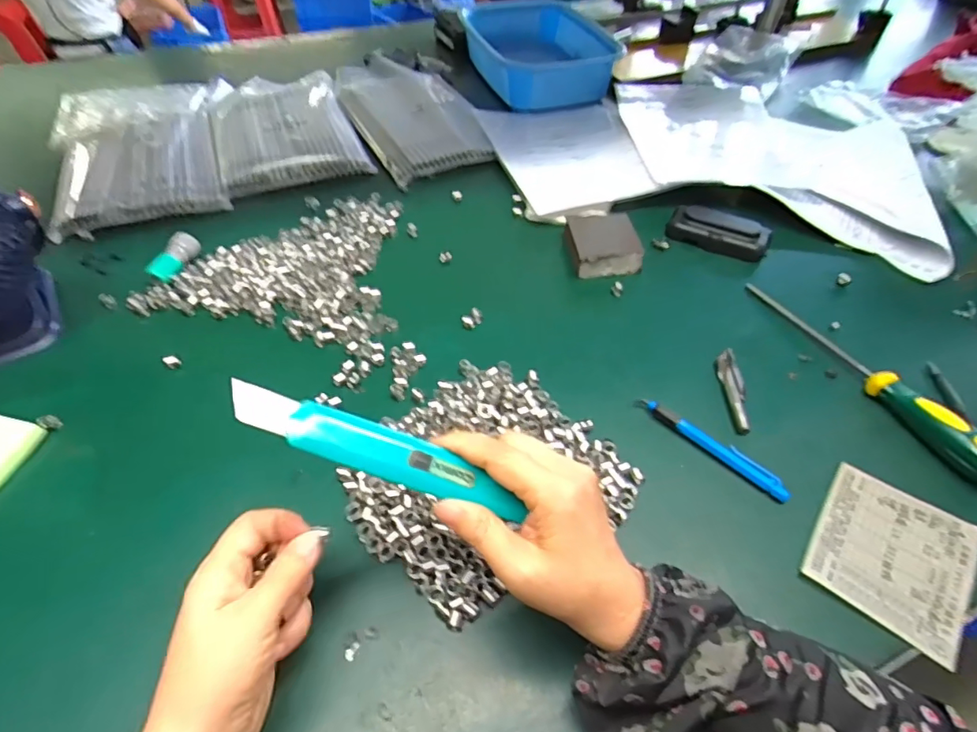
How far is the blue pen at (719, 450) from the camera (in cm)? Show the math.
Opposite edges: (641, 400), (788, 500)
True size across the view ≈ 13.6 cm
Apparent size = √((788 - 641)² + (500 - 400)²) = 178 px
Focal length ≈ 520 px
Depth = focal length × true size / apparent size = 520 × 13.6 / 178 = 39.7 cm
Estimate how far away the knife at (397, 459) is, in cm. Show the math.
Opposite edges: (232, 400), (523, 504)
True size across the view ≈ 15.5 cm
Apparent size = √((523 - 232)² + (504 - 400)²) = 309 px
Depth = focal length × true size / apparent size = 520 × 15.5 / 309 = 26.1 cm
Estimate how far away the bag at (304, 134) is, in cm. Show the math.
Opposite edges: (218, 168), (362, 143)
True size across the view ≈ 20.6 cm
Apparent size = √((362 - 218)² + (168 - 143)²) = 146 px
Depth = focal length × true size / apparent size = 520 × 20.6 / 146 = 73.4 cm
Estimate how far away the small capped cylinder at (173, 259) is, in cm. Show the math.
Opposite edges: (192, 236), (157, 279)
True size across the view ≈ 5.7 cm
Apparent size = √((192 - 157)² + (279 - 236)²) = 55 px
Depth = focal length × true size / apparent size = 520 × 5.7 / 55 = 53.9 cm
